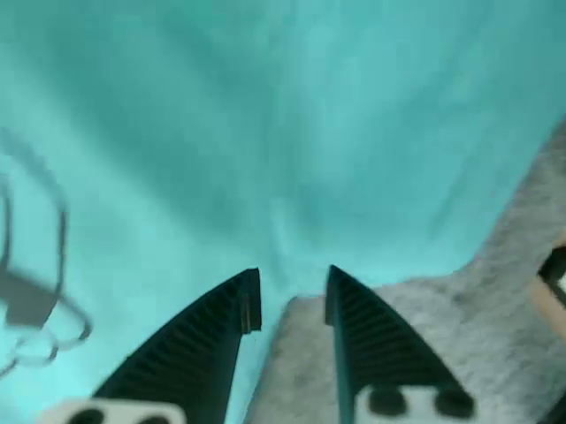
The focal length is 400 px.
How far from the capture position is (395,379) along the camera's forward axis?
83mm

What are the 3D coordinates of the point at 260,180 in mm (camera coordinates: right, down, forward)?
(-8, -12, 154)

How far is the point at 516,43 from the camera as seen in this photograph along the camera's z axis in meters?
0.14

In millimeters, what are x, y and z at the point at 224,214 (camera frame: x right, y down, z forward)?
(-23, 1, 159)

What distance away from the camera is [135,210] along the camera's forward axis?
0.519ft

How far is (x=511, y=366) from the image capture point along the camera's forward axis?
19.4 cm

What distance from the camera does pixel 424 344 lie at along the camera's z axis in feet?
0.30

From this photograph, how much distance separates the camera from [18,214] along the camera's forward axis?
0.520 ft

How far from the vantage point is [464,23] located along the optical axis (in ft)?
0.43

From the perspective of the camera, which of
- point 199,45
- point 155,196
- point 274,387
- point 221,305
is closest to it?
point 221,305

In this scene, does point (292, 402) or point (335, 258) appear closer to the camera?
point (335, 258)

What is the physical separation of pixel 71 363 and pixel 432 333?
17.0cm

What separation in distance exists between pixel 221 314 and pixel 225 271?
6.1 cm

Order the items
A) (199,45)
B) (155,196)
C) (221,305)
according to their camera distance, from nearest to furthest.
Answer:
(221,305) → (199,45) → (155,196)

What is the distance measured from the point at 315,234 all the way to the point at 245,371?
0.08 m

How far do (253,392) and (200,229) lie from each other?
93mm

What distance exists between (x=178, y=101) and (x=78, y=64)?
0.114 ft

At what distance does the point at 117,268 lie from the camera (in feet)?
0.55

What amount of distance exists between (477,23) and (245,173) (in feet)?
0.31

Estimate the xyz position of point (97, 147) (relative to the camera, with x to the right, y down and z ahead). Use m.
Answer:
(-0.068, -0.024, 0.148)

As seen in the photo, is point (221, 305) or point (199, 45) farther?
point (199, 45)

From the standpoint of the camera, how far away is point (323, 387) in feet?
0.65

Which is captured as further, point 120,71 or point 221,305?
point 120,71
